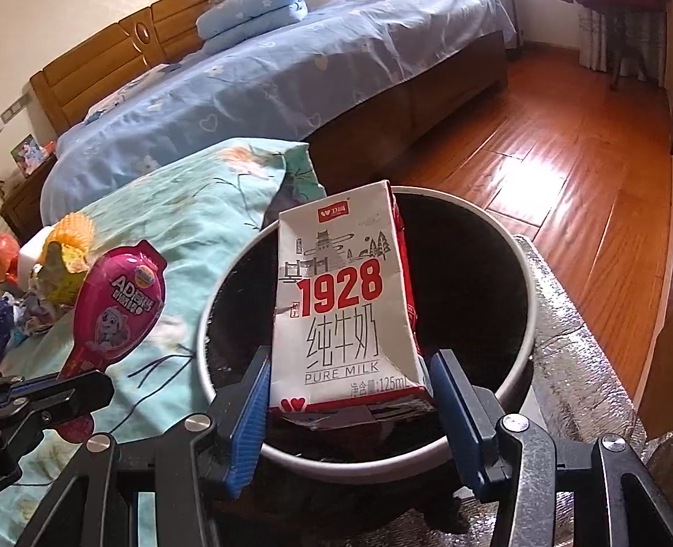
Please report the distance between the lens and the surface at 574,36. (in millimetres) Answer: roughly 1464 mm
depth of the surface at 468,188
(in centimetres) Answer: roughly 95.7 cm
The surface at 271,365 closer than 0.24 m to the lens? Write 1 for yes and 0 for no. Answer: 1
